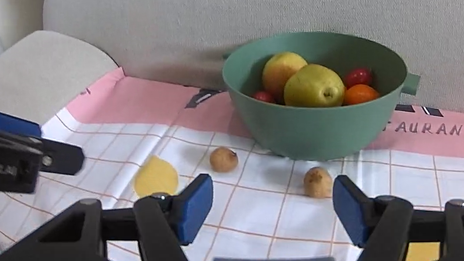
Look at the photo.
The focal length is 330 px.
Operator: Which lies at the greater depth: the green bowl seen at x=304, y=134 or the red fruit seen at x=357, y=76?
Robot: the red fruit
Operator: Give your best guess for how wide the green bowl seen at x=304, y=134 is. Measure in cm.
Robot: 15.5 cm
